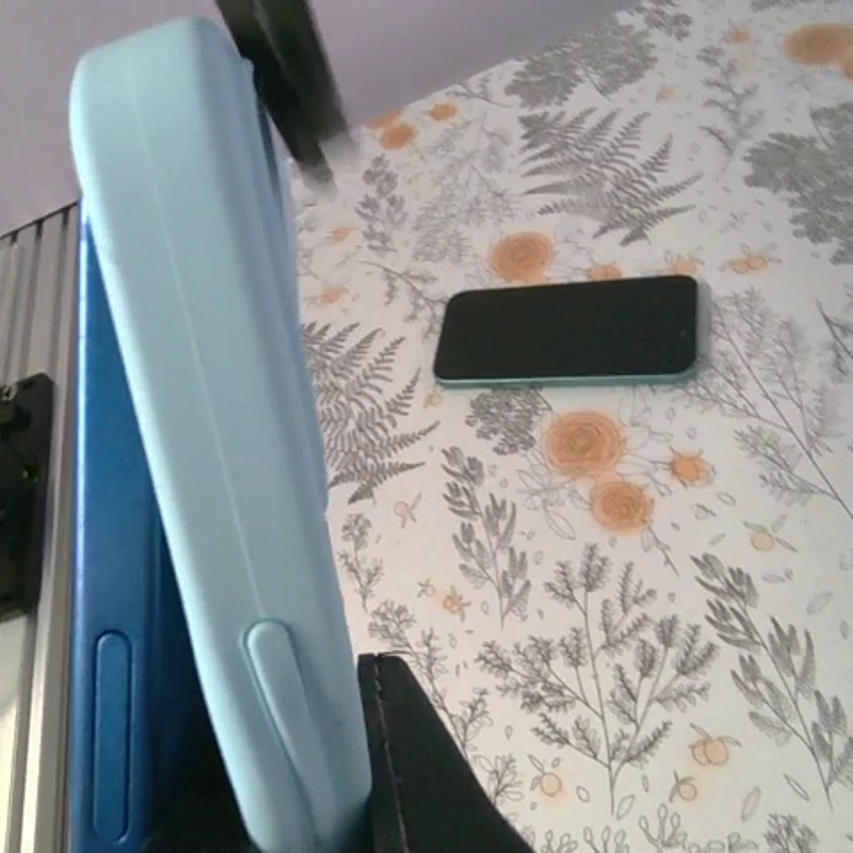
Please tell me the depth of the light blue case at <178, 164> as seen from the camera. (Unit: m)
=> roughly 0.053 metres
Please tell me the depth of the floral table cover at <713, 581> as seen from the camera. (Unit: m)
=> roughly 0.351 metres
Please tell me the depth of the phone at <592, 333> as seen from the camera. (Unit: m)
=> roughly 0.433 metres
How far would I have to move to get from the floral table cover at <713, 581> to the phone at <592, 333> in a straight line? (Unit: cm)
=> roughly 15.3 centimetres
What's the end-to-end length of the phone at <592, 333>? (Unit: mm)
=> roughly 145 millimetres
